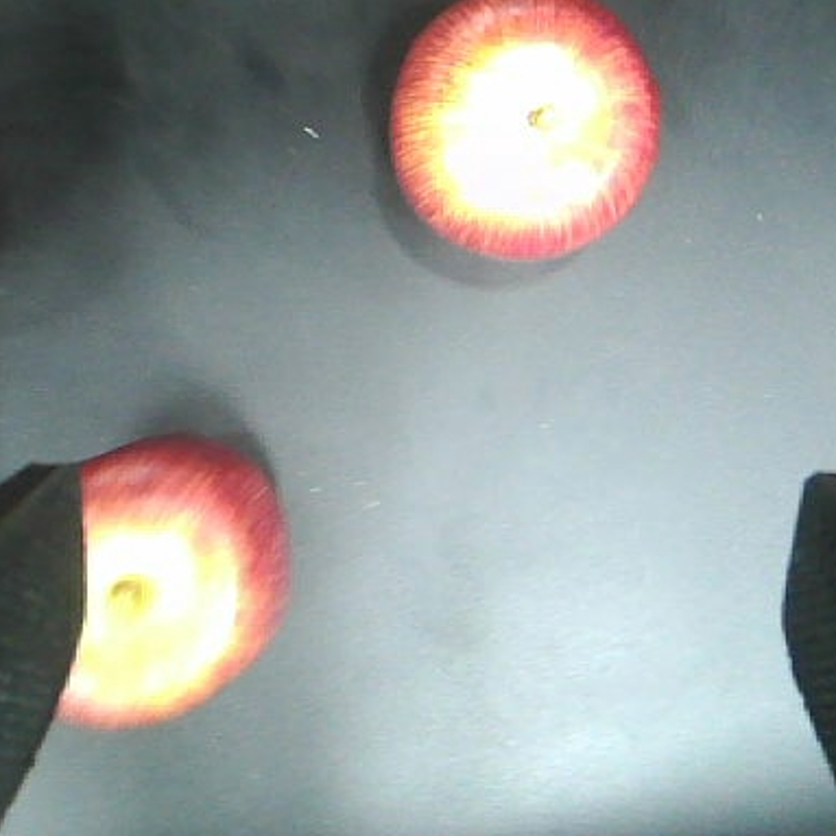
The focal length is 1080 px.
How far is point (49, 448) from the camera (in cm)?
34.4
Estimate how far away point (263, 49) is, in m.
0.36
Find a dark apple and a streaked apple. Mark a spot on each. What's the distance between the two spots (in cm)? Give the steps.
Dark apple: pixel (180, 509), depth ~ 28.3 cm
Streaked apple: pixel (524, 103), depth ~ 29.3 cm
Gap in the image plane ~ 14.1 cm
Depth gap = 29.3 - 28.3 = 1.0 cm
Total distance = sqrt(gap in the image plane**2 + depth gap**2) = sqrt(14.1**2 + 1.0**2) = 14.1 cm
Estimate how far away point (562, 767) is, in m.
0.34
